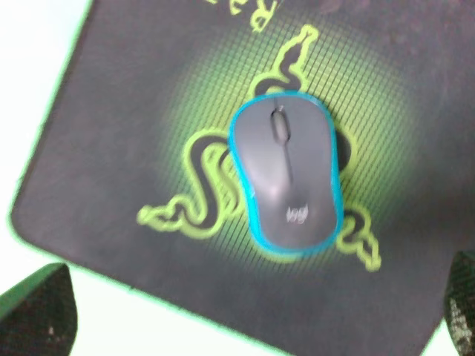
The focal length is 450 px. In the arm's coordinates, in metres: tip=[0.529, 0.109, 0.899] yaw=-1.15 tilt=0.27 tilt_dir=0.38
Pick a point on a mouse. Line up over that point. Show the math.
Mouse: pixel (289, 174)
Spot straight below the gripper: (243, 203)
Offset right in the picture ≈ 0.024 m
Offset up in the picture ≈ 0.017 m
Picture right, in the arm's axes = (cos(yaw), sin(yaw)) = (cos(-1.15), sin(-1.15)) = (0.408, -0.913)
Picture up, in the arm's axes = (-sin(yaw), cos(yaw)) = (0.913, 0.408)
Move = offset right × picture right + offset up × picture up = 0.024 × (0.408, -0.913) + 0.017 × (0.913, 0.408) = (0.025, -0.015) m
Target = tip + move = (0.529, 0.109) + (0.025, -0.015) = (0.554, 0.094) m
Distance to move = √(0.025² + (-0.015)²) = 0.029 m
Lined up to begin with (within 0.02 m)? 0.029 ≥ 0.02, so no
